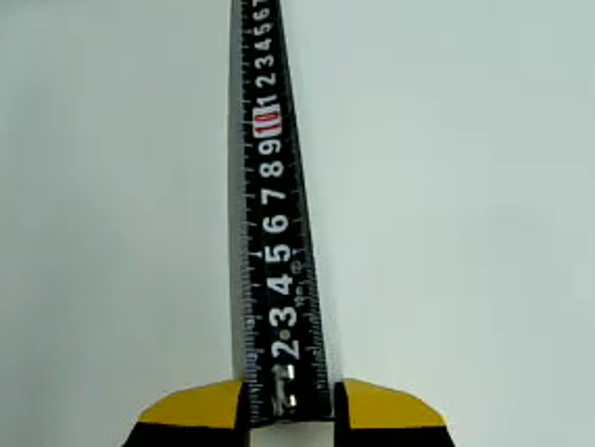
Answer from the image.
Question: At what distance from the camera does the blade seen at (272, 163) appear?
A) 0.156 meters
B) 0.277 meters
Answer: A)

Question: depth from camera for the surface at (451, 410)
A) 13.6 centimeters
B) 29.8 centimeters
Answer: A)

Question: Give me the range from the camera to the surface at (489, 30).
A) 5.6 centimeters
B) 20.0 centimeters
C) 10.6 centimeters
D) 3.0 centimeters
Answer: B)

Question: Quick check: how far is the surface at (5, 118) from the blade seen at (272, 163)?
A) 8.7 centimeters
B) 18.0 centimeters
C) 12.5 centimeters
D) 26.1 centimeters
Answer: C)

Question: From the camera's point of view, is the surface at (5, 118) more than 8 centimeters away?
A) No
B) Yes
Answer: B)

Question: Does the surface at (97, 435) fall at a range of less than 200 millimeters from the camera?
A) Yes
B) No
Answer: A)

